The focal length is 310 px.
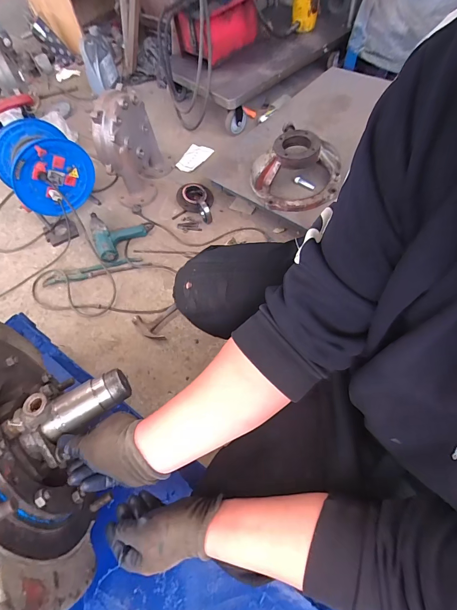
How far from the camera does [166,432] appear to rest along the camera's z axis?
0.377 m

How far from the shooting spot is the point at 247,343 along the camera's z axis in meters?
0.378

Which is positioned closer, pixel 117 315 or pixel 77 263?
pixel 117 315

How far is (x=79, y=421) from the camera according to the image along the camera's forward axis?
46.3cm

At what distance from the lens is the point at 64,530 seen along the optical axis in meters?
0.419

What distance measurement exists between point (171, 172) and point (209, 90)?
55.1cm

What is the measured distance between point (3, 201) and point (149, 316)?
38.09 inches

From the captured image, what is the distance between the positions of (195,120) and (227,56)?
453 millimetres

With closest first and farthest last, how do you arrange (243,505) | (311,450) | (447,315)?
1. (447,315)
2. (243,505)
3. (311,450)

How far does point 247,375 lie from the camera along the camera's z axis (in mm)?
367

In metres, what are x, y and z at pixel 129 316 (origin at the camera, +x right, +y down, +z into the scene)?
(-0.345, 0.041, 1.093)

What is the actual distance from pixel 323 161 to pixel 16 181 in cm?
109.4

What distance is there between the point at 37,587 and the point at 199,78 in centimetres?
192.5

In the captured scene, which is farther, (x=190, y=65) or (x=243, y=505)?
(x=190, y=65)

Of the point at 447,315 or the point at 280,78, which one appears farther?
the point at 280,78

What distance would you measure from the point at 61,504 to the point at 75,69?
8.560 ft

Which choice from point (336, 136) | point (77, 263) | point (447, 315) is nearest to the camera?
point (447, 315)

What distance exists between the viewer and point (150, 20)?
204.9 cm

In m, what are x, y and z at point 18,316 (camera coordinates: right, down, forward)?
(-0.583, 0.033, 0.866)

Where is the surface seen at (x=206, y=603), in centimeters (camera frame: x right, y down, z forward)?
(-3.7, 50.6, 52.9)

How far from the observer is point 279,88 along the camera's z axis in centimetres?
163.5

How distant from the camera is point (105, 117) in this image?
1131mm

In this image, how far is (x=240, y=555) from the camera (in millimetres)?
386
